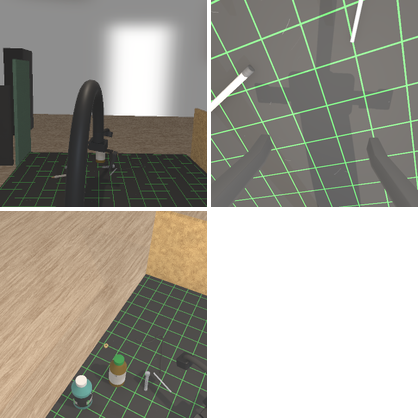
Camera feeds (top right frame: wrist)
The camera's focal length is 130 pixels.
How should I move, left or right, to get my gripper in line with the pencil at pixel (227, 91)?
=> Left, as far as I can tell.
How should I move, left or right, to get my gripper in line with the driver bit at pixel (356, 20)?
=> Right, as far as I can tell.
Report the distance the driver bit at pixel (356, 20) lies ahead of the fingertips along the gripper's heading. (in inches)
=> 3.6 inches ahead.
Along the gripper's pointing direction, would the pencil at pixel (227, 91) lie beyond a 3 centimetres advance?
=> Yes
